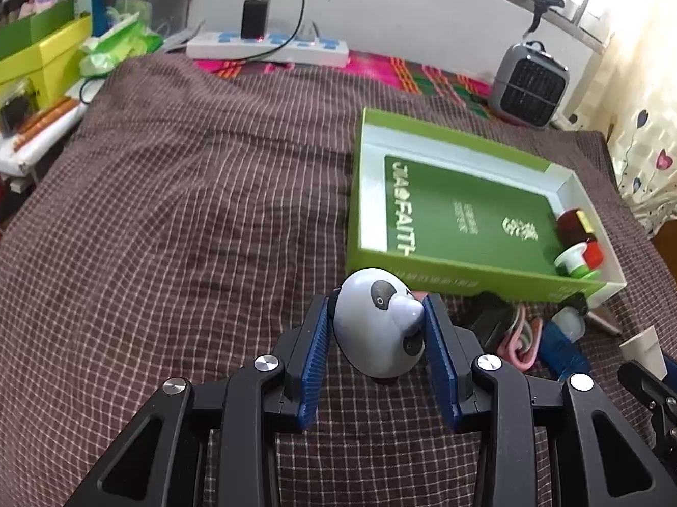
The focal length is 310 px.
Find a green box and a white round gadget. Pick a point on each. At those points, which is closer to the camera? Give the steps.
Green box: at (450, 210), depth ≈ 24.9 cm
White round gadget: at (376, 316), depth ≈ 10.9 cm
Compare the depths: 10.9 < 24.9
Closer to the camera: white round gadget
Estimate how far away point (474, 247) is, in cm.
22.8
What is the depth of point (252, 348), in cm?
14.3
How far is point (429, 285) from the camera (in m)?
0.183
